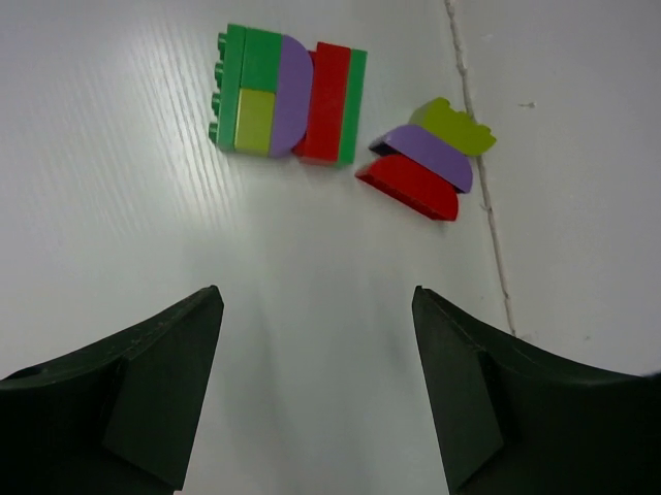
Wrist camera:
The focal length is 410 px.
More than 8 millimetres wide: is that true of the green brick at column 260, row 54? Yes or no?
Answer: Yes.
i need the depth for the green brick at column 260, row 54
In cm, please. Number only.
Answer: 21.5
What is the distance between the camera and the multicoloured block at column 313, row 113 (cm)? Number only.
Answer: 22.3
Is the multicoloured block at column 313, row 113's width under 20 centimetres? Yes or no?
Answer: Yes.
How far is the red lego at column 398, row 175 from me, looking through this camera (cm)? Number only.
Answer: 23.8
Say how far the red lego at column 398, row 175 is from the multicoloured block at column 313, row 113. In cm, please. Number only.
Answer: 6.0
